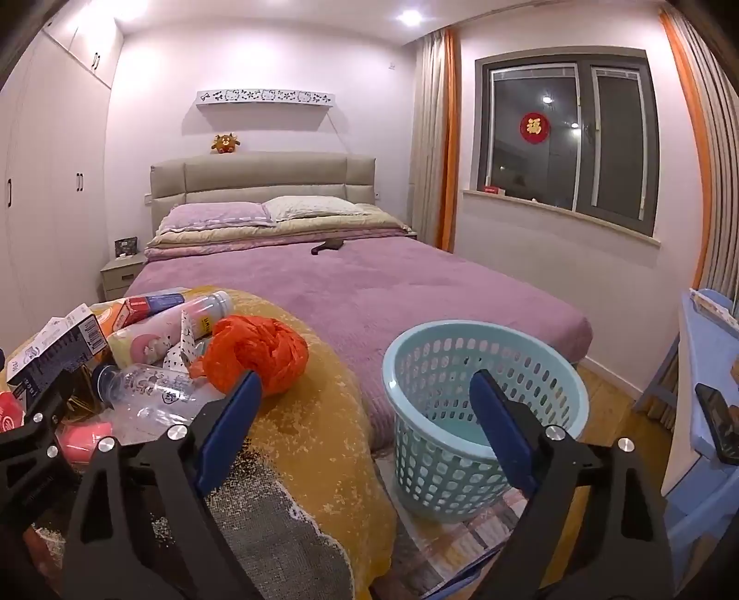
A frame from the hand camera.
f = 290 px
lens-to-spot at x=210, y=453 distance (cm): 6.5
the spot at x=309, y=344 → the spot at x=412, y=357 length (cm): 15.2
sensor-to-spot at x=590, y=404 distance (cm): 114.1
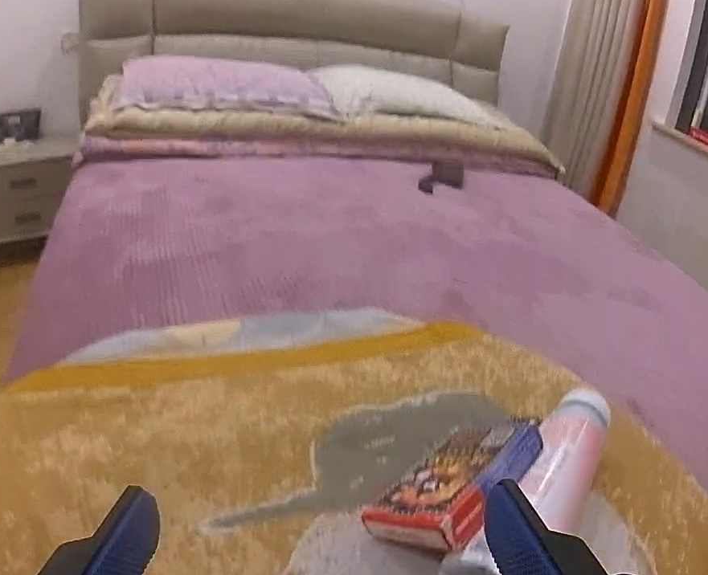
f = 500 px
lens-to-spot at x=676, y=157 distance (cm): 189.7
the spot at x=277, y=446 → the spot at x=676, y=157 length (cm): 235.9
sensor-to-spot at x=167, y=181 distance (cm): 116.3
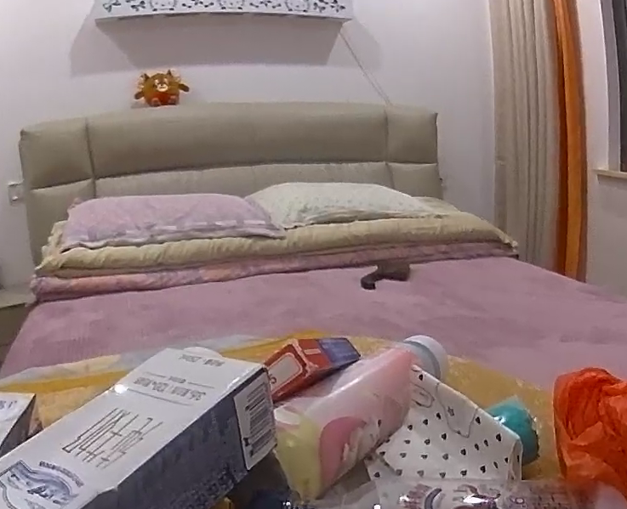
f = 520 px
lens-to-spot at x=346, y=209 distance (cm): 187.3
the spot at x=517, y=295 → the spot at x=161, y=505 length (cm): 139.2
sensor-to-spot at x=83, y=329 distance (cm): 116.2
